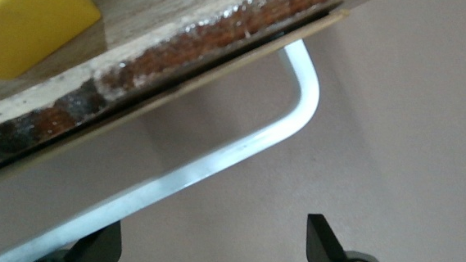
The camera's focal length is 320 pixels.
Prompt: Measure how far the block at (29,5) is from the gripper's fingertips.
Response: 136 mm

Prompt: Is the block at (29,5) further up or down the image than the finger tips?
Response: up

